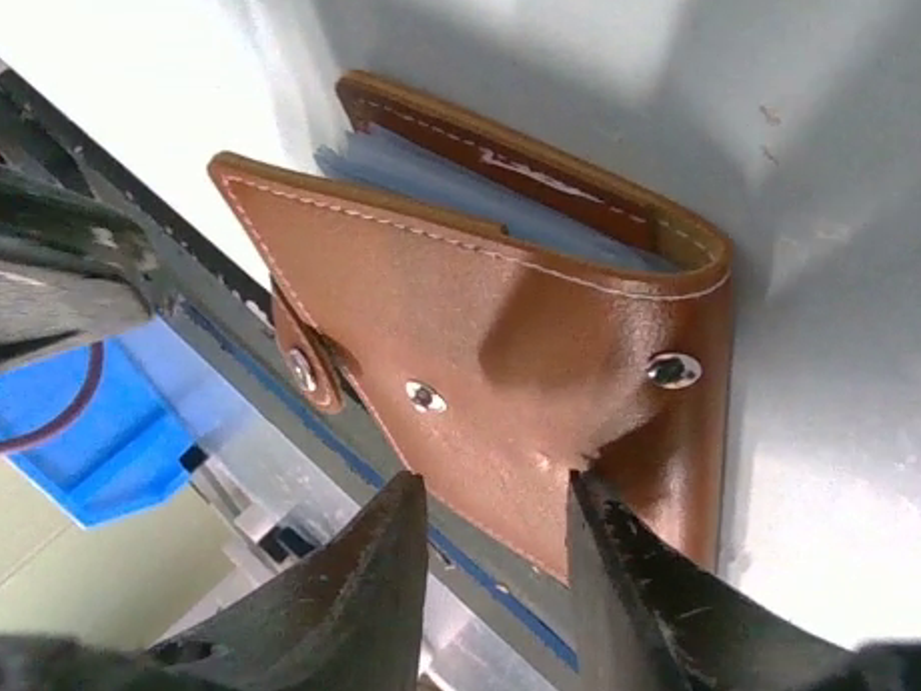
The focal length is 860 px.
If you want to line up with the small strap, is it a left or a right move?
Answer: left
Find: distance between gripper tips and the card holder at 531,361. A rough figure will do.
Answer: 3 cm
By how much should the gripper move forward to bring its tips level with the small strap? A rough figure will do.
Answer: 3 cm
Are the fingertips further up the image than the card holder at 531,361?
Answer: no
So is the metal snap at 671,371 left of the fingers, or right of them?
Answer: right
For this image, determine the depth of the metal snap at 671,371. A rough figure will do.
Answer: 11 cm
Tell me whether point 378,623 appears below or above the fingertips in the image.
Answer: below
